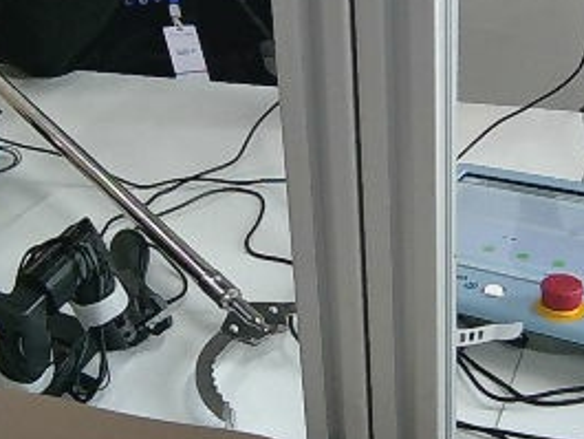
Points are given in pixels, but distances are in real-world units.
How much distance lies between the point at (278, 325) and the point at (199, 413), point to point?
approx 0.3 feet

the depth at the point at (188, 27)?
The point at (188, 27) sits about 4.4 feet away.

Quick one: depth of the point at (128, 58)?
4.5 feet from the camera.

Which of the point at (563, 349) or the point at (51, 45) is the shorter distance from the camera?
The point at (563, 349) is in front.

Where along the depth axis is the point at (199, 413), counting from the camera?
Depth: 2.3 feet.

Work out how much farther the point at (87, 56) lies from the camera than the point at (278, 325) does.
2.0 feet behind.

